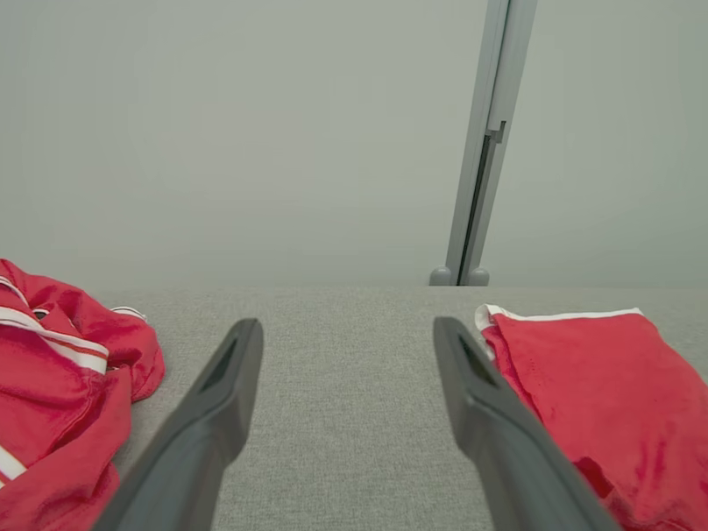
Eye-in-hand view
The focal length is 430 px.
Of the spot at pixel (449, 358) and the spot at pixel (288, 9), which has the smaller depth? That would be the spot at pixel (449, 358).
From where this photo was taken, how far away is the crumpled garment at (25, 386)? Around 238mm.
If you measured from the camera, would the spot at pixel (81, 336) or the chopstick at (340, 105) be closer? There isn't a chopstick in this view.
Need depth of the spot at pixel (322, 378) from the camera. Estimated at 323mm.
